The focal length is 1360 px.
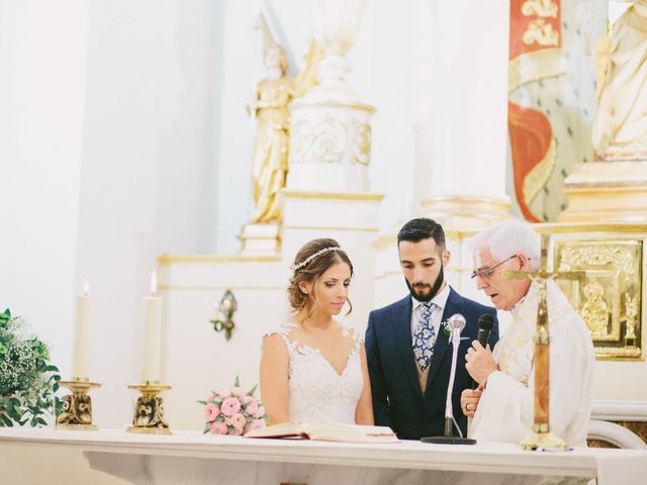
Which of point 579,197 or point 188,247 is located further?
point 188,247

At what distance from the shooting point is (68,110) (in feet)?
26.6

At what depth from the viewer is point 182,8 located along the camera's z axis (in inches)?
372

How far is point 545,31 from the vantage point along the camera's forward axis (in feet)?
30.9

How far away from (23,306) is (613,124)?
12.0ft

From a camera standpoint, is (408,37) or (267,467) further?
(408,37)

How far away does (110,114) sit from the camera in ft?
27.6

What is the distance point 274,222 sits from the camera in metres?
9.12

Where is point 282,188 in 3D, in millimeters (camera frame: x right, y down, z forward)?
(-269, -355, 8906)

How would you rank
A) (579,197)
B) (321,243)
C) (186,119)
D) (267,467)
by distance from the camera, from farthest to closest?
(186,119) > (579,197) > (321,243) > (267,467)

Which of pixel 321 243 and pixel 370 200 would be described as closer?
pixel 321 243

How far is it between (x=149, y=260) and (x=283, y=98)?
142cm

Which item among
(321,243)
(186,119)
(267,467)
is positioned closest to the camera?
(267,467)

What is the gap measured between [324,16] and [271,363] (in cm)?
455

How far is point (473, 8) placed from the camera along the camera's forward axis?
835 centimetres

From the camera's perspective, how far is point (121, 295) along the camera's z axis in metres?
8.47

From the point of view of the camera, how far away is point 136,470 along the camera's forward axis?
3459mm

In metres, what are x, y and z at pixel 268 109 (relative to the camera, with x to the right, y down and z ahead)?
(-0.37, -0.90, 9.17)

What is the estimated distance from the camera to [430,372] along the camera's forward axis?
4500 millimetres

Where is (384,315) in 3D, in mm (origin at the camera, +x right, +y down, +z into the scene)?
(210, 252, 4656)

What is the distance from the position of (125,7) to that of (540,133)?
2933 millimetres

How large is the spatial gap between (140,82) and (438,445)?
5.99 metres

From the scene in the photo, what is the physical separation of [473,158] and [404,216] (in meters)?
0.86
